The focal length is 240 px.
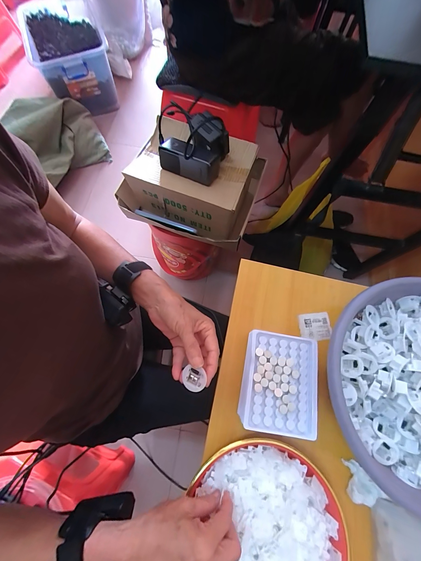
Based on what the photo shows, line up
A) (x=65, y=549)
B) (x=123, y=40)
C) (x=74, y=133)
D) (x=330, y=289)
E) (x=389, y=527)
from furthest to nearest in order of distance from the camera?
(x=123, y=40), (x=74, y=133), (x=330, y=289), (x=389, y=527), (x=65, y=549)

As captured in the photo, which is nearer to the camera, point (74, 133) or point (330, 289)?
point (330, 289)

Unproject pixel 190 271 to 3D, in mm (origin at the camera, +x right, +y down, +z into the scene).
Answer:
(-72, -35, 871)

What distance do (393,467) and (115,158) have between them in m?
1.42

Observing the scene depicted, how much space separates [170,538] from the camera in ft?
0.81

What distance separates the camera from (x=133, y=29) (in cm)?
115.5

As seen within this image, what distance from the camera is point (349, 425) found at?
283mm

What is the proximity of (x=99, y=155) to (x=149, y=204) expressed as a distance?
699mm

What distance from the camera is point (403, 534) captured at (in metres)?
0.30

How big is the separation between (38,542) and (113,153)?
1334 millimetres

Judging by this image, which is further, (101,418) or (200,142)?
(200,142)

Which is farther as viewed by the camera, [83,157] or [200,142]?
[83,157]

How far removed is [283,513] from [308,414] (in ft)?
0.40

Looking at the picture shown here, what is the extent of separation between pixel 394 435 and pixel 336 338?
15.9 cm

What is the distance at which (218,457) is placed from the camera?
33.8 centimetres

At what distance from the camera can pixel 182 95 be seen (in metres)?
0.64

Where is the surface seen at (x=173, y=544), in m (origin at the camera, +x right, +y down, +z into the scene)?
(-0.038, 0.272, 0.244)

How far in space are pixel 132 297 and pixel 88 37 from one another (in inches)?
55.35

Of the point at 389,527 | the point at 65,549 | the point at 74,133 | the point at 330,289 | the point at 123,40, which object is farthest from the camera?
the point at 123,40

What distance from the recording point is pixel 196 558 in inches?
9.40

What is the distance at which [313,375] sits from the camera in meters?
0.34

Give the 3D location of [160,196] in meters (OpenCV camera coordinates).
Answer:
(-0.112, -0.190, 0.538)

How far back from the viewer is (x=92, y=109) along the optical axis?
1122mm
